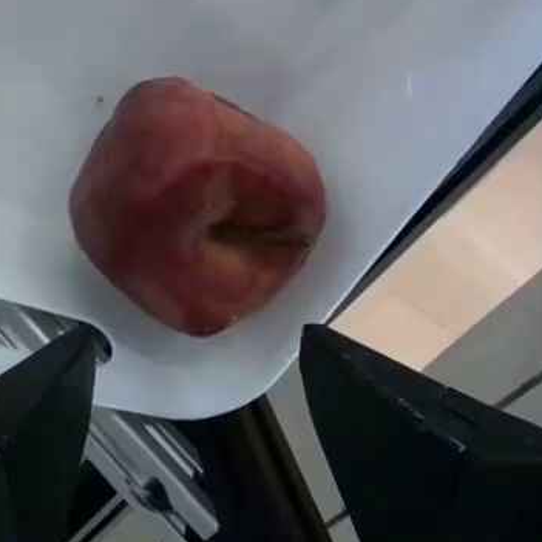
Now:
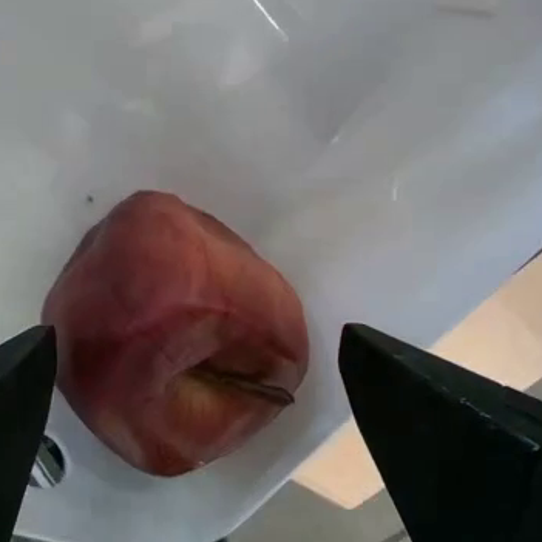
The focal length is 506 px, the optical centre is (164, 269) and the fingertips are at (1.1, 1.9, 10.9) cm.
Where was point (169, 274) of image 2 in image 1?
[180, 135]
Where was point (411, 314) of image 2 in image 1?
[417, 150]
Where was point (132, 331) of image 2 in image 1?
[151, 192]
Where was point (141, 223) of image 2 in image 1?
[149, 99]
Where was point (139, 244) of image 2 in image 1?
[149, 116]
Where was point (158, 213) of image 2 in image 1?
[164, 88]
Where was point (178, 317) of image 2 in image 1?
[194, 174]
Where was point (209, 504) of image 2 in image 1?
[245, 362]
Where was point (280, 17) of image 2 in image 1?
out of view
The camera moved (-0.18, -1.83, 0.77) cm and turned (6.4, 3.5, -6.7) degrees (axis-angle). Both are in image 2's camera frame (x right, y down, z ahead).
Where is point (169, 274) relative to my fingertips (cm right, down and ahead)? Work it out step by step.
Same point in image 1: (180, 135)
Lens distortion: small
Without the rotation = (180, 135) rotated by (-6.4, -3.5, 6.7) degrees = (161, 195)
Parallax in y = 195 − 274 = -79 px
Pixels from centre = 195 − 269 = -74 px
Depth = (focal length × move down − pixels from centre × move ahead) ÷ parallax = (506 × (-1.83) − (-74) × 0.77) ÷ (-79) = (-925.98 − (-56.98)) ÷ (-79) = -869 ÷ (-79) = 11.0 cm
Right of the camera = (x − centre x) × depth ÷ focal length = (169 − 164) × 11.0 ÷ 506 = 0.1 cm
Down from the camera = (y − centre y) × depth ÷ focal length = (274 − 269) × 11.0 ÷ 506 = 0.1 cm
Offset = (right, down, depth) − fingertips = (0.1, 0.1, 11.0) − (1.1, 1.9, 10.9) = (-1.0, -1.8, 0.1) cm
Would the fingertips close on that exact spot? maybe
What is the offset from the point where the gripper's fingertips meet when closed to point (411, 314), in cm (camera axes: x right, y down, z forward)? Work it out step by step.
Same point in image 1: (417, 150)
Lens distortion: small
Without the rotation = (417, 150) rotated by (-6.4, -3.5, 6.7) degrees = (384, 238)
Parallax in y = 238 − 314 = -76 px
Pixels from centre = 238 − 269 = -31 px
Depth = (focal length × move down − pixels from centre × move ahead) ÷ parallax = (506 × (-1.83) − (-31) × 0.77) ÷ (-76) = (-925.98 − (-23.87)) ÷ (-76) = -902.11 ÷ (-76) = 11.9 cm
Right of the camera = (x − centre x) × depth ÷ focal length = (411 − 164) × 11.9 ÷ 506 = 5.8 cm
Down from the camera = (y − centre y) × depth ÷ focal length = (314 − 269) × 11.9 ÷ 506 = 1.1 cm
Offset = (right, down, depth) − fingertips = (5.8, 1.1, 11.9) − (1.1, 1.9, 10.9) = (4.7, -0.8, 1.0) cm
Would the fingertips close on that exact spot? maybe
